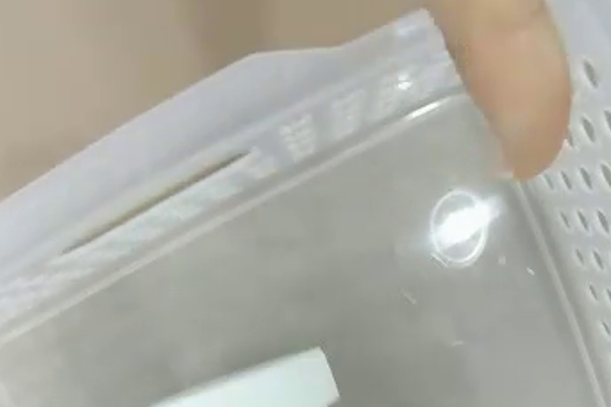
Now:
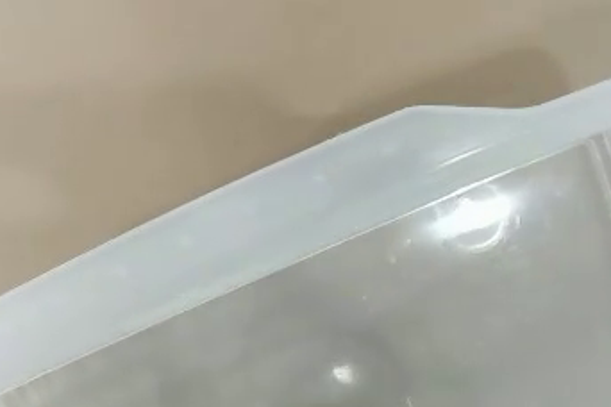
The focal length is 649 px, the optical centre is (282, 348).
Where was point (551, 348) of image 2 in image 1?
[471, 316]
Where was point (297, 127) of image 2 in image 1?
hidden
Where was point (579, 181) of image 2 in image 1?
[485, 167]
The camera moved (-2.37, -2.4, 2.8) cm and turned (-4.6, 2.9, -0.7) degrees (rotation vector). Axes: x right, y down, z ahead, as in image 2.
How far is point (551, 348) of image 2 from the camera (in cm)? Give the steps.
In image 1: (471, 316)
Lens distortion: too large to triangulate
Depth ~ 16.0 cm
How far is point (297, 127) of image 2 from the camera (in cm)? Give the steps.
In image 1: hidden, so can't triangulate
Depth ~ 14.9 cm
